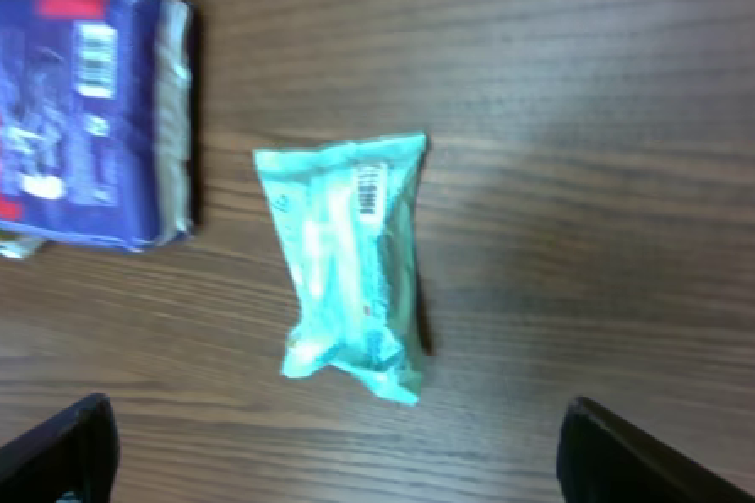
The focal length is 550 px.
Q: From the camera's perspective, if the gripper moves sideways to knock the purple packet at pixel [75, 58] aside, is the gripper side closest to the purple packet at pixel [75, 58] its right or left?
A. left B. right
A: A. left
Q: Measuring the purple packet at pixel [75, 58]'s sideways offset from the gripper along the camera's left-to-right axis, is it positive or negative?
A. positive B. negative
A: B. negative
